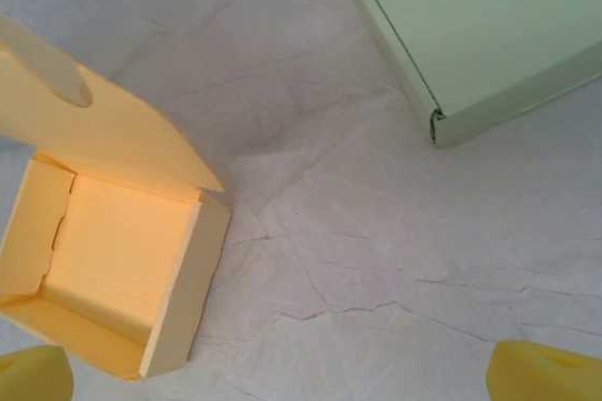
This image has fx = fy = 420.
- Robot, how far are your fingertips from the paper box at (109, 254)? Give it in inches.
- 9.5 in
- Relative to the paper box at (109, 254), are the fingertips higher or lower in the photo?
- lower
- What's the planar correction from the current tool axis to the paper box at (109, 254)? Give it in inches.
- left 4.7 in, down 3.6 in
